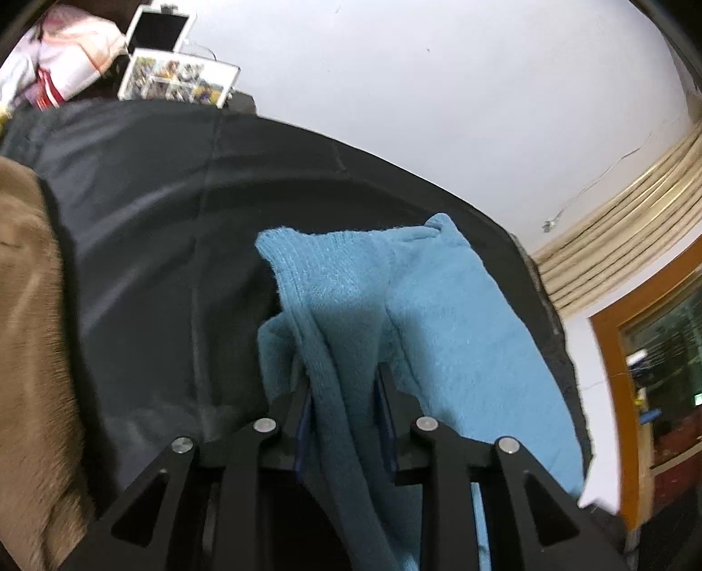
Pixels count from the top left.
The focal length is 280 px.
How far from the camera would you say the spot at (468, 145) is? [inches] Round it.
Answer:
32 in
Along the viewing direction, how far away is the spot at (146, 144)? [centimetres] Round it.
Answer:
17 cm
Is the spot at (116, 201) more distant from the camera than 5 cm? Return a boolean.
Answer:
true
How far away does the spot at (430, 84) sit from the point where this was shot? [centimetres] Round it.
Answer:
66 cm
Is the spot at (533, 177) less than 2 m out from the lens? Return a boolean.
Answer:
true
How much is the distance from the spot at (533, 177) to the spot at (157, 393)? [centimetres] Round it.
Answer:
122 cm
